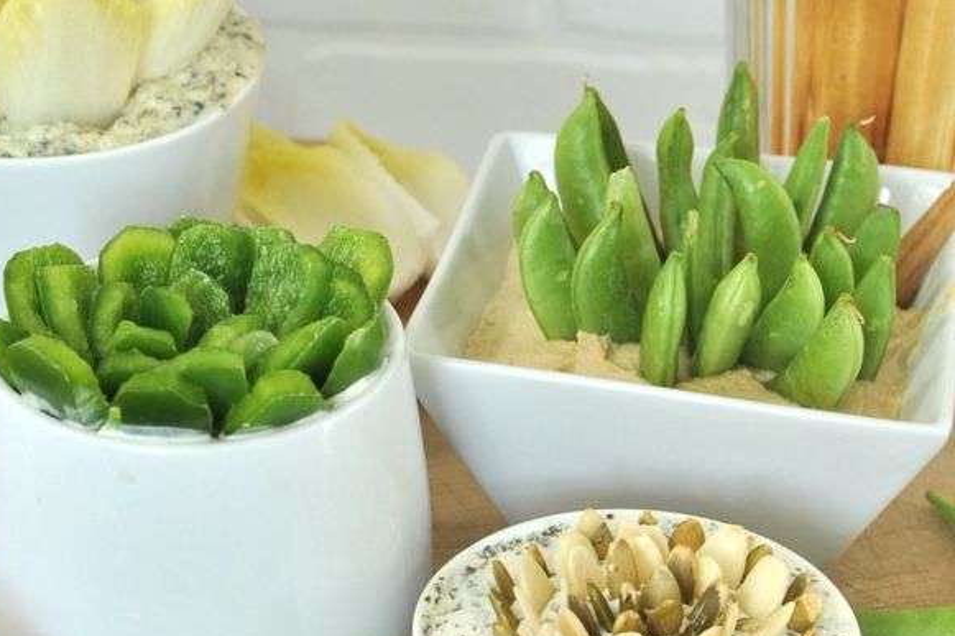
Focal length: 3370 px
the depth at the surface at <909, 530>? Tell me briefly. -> That's 73.6 cm.
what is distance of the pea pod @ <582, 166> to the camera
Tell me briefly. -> 73.3 cm from the camera.
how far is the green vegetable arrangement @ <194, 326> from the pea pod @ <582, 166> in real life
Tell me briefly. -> They're about 11.2 cm apart.
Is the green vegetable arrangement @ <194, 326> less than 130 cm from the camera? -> Yep
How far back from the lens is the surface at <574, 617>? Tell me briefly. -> I'd estimate 63.8 cm.
